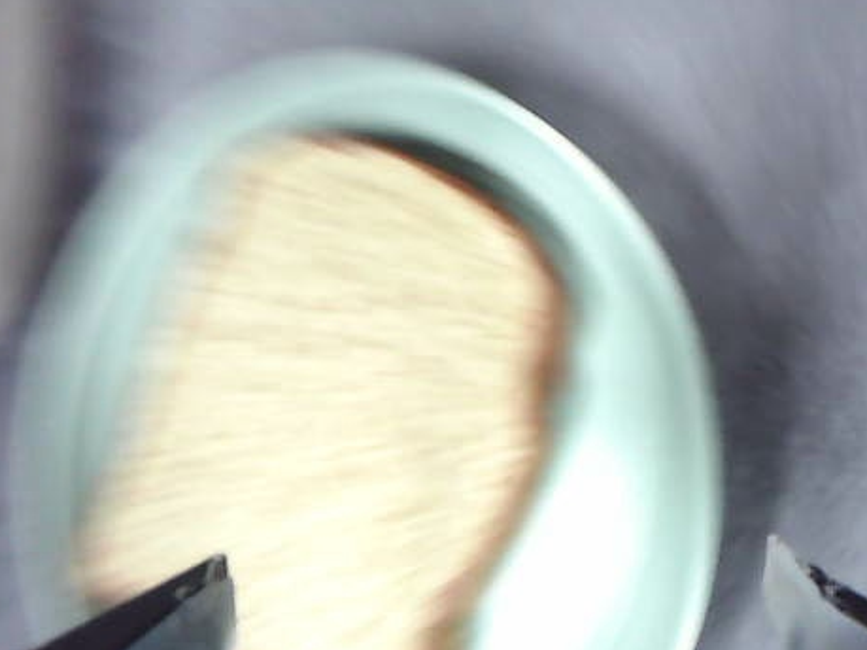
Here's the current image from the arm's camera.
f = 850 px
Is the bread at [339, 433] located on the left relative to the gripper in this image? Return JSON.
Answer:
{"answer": true}
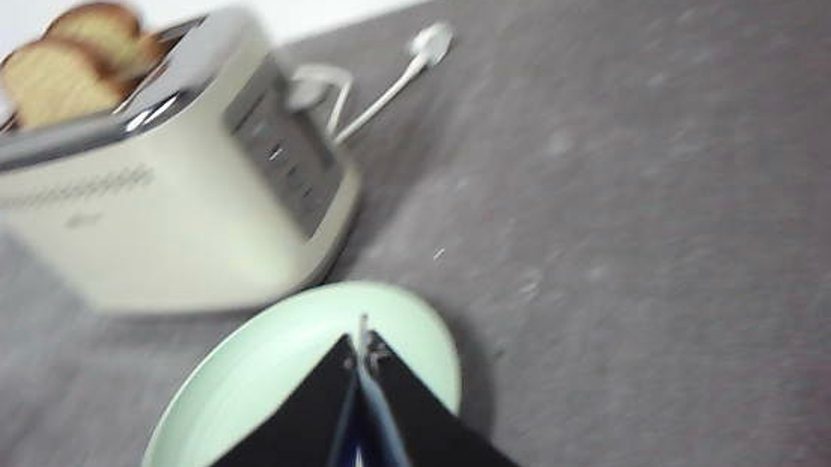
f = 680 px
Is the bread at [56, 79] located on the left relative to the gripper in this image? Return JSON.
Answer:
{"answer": true}
